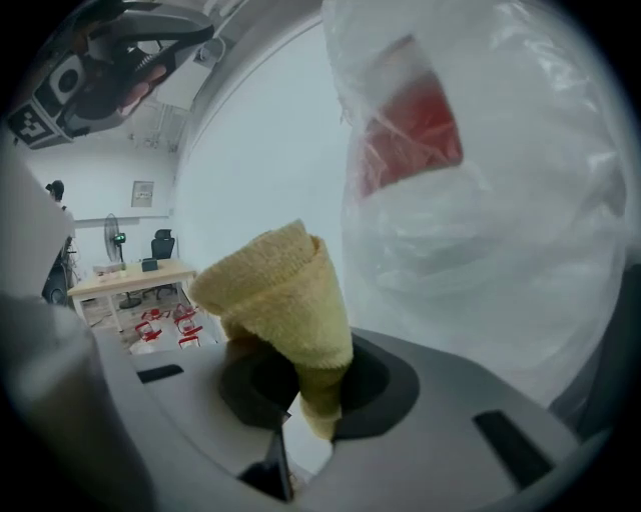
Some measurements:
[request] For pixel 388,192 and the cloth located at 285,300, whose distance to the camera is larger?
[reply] My answer is pixel 388,192.
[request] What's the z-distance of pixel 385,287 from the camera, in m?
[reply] Depth: 0.298 m.
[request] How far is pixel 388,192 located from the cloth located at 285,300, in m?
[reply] They're about 0.295 m apart.
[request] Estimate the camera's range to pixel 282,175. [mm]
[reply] 441 mm, roughly.
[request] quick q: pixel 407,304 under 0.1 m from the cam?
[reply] No.
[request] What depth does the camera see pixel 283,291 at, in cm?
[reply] Looks like 6.1 cm.
